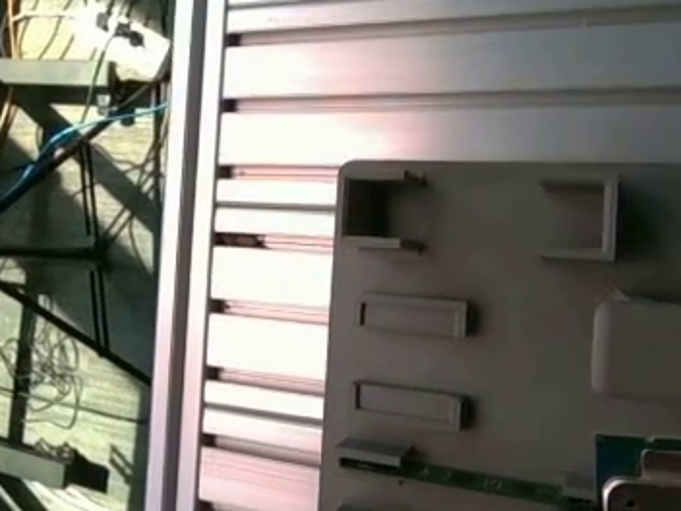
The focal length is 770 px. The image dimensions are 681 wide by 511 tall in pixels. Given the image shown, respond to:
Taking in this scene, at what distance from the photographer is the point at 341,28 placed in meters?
0.380

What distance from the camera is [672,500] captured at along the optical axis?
14.5cm

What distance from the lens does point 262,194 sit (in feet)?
1.270

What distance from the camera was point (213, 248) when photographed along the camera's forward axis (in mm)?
392

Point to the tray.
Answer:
(511, 277)
